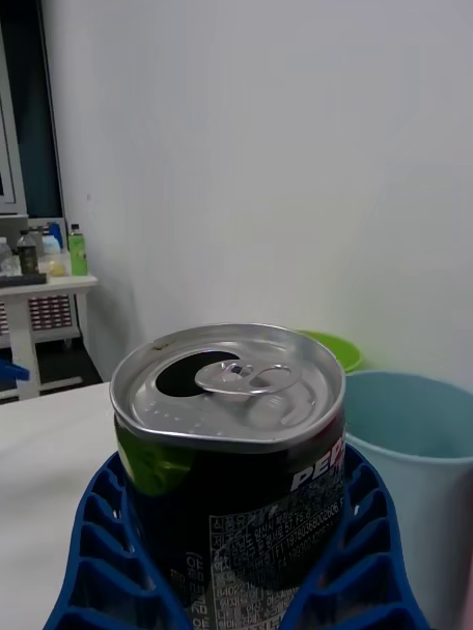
What is the range offset of the spot at [127, 302] behind the spot at [315, 103]? Tell me briefly. Approximately 1.17 metres.
From where this photo was taken, how far away is the light blue bin? Tell me briefly. Estimated at 0.30 metres.
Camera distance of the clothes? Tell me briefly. The camera can't see the clothes from here.
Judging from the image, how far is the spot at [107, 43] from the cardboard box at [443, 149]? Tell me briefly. This photo doesn't show any cardboard box.
